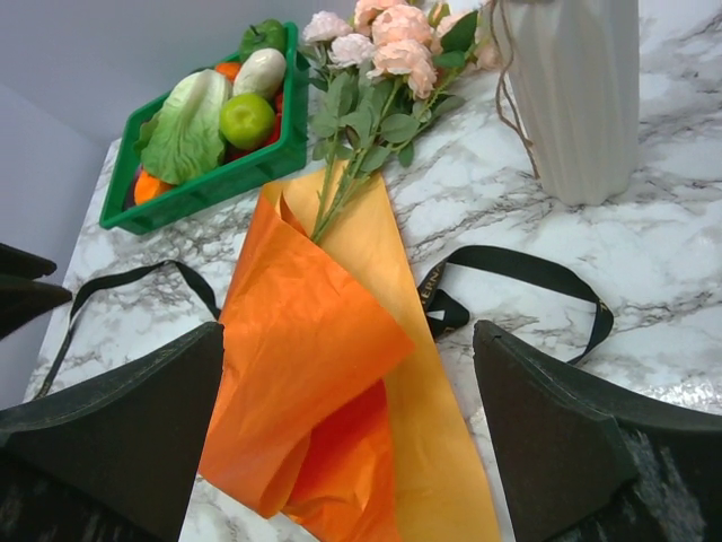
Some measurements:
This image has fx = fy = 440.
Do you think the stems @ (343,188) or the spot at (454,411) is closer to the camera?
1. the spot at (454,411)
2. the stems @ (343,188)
1. the spot at (454,411)
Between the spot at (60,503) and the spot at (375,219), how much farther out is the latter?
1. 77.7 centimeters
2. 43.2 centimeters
2. 43.2 centimeters
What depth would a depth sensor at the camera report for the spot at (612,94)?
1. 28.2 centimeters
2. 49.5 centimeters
1. 28.2 centimeters
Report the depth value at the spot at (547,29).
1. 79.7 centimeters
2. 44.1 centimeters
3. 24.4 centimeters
3. 24.4 centimeters
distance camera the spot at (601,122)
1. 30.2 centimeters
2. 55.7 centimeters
1. 30.2 centimeters
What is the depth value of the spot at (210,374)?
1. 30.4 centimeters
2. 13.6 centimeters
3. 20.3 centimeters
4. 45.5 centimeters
2. 13.6 centimeters
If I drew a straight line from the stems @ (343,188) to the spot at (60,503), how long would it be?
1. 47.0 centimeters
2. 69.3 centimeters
1. 47.0 centimeters
